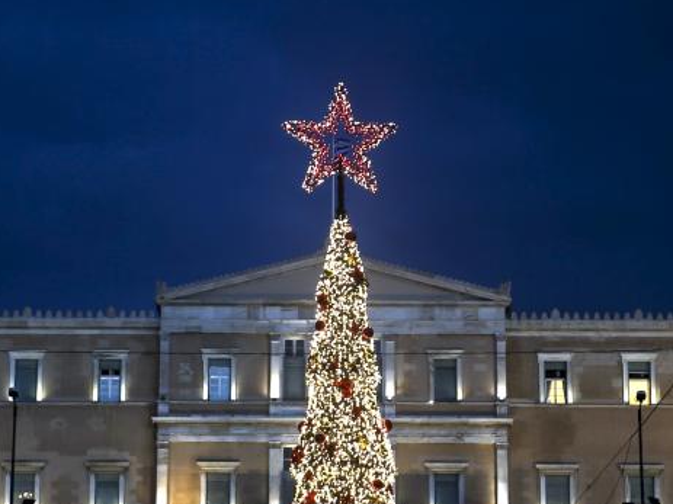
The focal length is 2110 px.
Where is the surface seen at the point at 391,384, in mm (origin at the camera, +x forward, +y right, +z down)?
(60539, 1588, 3804)

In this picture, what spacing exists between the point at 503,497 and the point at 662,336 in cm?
670

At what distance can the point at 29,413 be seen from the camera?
199ft

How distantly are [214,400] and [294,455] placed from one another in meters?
31.0

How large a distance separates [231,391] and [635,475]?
11.9 m

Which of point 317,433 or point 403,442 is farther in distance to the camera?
point 403,442

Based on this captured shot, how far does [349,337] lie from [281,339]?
99.9 ft

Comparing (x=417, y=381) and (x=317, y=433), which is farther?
(x=417, y=381)

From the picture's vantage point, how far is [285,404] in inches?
2376

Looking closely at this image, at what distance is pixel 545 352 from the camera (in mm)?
61438

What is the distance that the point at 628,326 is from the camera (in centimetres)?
6140

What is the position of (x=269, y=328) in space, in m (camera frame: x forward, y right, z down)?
(60.70, -1.93, 2.22)

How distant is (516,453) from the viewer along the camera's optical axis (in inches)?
2391

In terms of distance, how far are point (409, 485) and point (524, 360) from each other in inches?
198

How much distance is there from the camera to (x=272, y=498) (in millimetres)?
59706

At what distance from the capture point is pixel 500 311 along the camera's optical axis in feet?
200

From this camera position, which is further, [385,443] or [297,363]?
[297,363]

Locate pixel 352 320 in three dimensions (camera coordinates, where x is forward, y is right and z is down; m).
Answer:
(30.39, 0.23, 0.99)

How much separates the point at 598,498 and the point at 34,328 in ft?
55.9

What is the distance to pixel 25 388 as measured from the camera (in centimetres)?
6124

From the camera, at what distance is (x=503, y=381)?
60.6 meters
